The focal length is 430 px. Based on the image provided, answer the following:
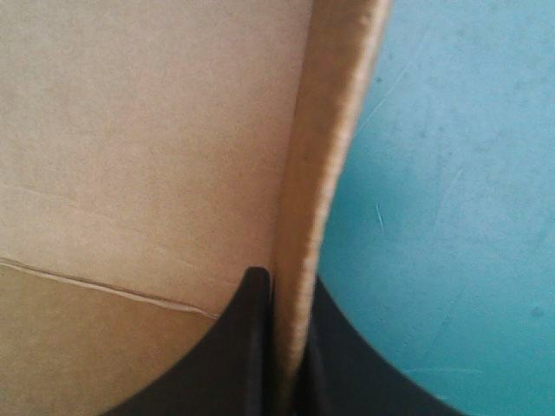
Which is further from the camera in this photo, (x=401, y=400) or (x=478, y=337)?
(x=478, y=337)

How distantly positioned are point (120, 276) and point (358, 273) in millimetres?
103

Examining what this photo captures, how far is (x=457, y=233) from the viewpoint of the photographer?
173mm

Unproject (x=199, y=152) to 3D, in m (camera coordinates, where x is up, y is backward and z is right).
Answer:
(0.014, -0.175, -0.032)

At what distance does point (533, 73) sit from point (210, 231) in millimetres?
138

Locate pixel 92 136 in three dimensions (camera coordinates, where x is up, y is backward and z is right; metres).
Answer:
(0.021, -0.178, -0.076)

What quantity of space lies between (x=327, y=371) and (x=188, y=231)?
0.12m

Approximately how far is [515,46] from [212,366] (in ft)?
0.50

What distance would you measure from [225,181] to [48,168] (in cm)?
7.5

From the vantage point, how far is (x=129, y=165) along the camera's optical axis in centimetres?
17.9

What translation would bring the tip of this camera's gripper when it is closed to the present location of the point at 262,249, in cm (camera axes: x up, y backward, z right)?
(0.6, -5.7, -0.7)

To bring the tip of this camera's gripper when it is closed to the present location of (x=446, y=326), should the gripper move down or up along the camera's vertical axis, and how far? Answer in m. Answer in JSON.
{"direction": "down", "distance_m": 0.026}

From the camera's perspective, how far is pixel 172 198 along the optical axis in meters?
0.18

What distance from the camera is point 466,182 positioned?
0.17 meters

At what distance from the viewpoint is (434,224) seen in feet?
0.57

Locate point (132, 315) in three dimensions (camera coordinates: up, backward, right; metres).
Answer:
(-0.055, -0.184, -0.062)

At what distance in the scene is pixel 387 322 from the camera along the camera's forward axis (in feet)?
0.60

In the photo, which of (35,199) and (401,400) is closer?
(401,400)

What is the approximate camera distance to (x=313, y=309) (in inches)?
3.75

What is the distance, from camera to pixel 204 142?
0.571 feet

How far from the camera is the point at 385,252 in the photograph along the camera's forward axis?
17.8 cm

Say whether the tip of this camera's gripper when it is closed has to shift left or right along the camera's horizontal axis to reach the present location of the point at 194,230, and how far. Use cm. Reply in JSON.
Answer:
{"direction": "left", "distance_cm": 3.6}

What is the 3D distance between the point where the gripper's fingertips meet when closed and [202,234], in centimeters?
6.9

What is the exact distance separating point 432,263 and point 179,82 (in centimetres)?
12.6
